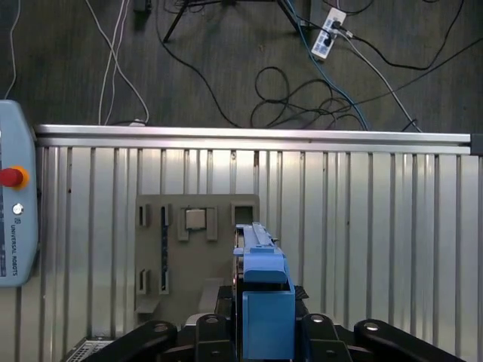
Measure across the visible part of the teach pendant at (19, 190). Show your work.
Physical span: about 28.7 cm
Edge pixels: (19, 105), (19, 286)
Span in pixels = 286 - 105 = 181 px
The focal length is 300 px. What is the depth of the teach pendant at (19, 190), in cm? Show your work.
Depth = focal length * physical span / span in pixels = 300 * 28.7 / 181 = 47.6 cm
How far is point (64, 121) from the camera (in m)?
1.355
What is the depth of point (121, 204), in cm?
50.9
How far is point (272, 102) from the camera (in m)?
1.367
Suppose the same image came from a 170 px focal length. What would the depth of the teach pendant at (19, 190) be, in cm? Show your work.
Depth = focal length * physical span / span in pixels = 170 * 28.7 / 181 = 27.0 cm
